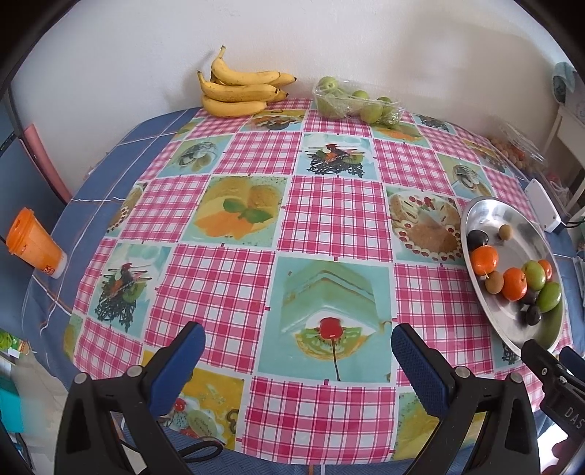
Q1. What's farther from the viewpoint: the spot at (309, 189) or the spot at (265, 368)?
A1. I'd go with the spot at (309, 189).

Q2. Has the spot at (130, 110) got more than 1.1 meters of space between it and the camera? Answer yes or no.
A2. No.

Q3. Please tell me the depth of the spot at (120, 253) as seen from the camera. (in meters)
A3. I'd say 0.241 meters.

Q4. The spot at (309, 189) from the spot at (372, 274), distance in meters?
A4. I get 0.135 meters.

